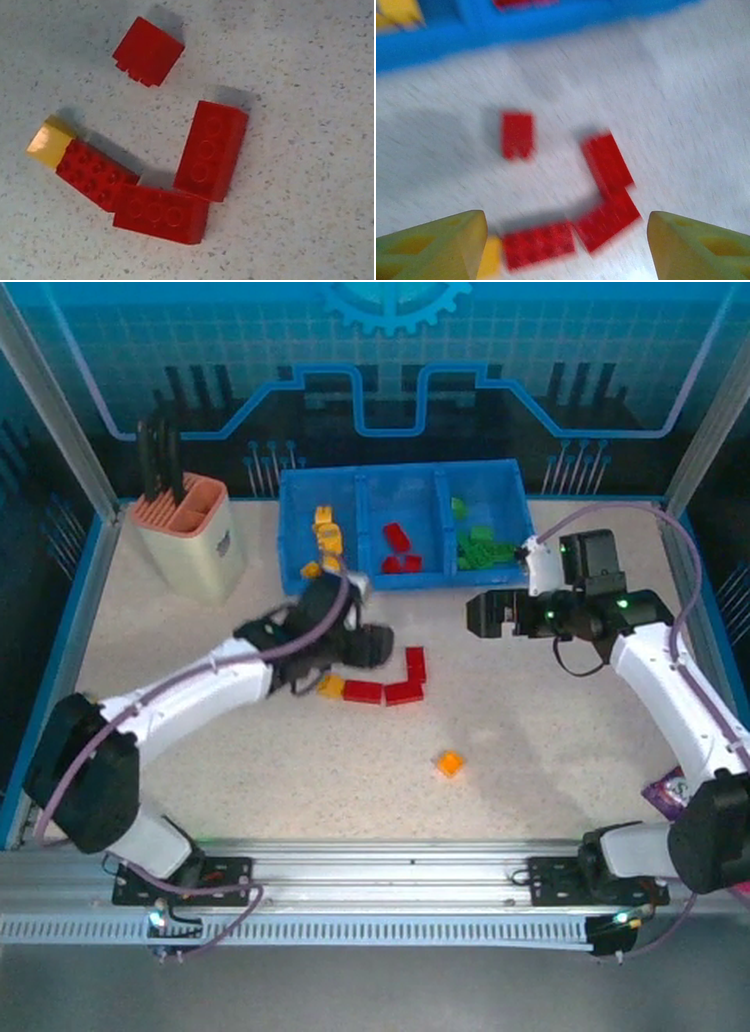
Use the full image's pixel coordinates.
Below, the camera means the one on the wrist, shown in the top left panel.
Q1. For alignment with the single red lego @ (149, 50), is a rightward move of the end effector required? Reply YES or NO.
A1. NO

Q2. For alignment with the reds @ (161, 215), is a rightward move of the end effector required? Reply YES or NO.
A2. NO

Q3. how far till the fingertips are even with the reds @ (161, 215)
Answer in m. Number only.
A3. 0.174

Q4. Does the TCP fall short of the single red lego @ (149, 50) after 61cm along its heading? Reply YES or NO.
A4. NO

